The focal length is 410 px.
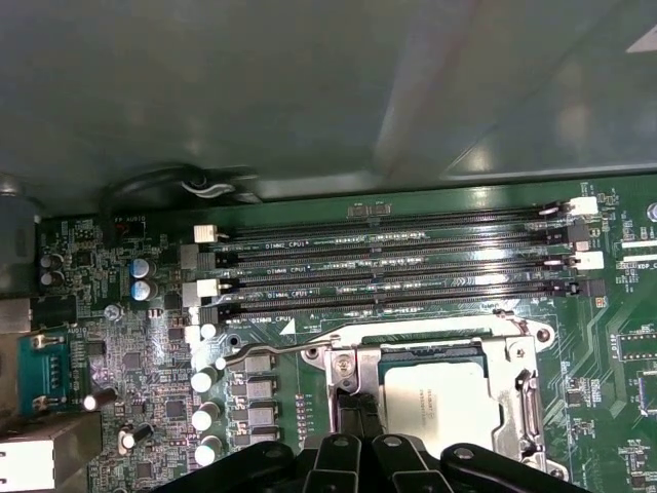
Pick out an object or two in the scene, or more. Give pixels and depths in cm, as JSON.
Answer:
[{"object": "cpu", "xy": [441, 406], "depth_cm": 15.6}, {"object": "green board", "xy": [606, 361], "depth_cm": 16.4}, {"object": "thin locking lever", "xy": [273, 350], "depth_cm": 16.6}]

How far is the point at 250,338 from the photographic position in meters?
0.17

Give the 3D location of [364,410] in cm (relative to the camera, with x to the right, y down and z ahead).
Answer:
(1.4, 5.7, 14.7)

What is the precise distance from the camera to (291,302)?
0.547 feet

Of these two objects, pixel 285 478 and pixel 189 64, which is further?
pixel 285 478

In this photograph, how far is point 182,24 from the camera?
0.197 ft

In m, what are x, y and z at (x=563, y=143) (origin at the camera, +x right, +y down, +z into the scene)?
(0.073, -0.034, 0.125)

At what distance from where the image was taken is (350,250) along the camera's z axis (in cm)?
16.7

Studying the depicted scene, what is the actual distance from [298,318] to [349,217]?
0.05m

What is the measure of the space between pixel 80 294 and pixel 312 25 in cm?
15.8

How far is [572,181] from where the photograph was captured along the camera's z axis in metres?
0.17

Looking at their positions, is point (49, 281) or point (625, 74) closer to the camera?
point (625, 74)

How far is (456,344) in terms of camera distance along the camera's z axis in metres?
0.16

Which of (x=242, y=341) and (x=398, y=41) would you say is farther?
(x=242, y=341)

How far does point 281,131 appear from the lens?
0.350 feet

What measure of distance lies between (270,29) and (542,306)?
0.15 m

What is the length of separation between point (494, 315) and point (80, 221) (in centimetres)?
17.8

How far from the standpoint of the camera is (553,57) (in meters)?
0.07
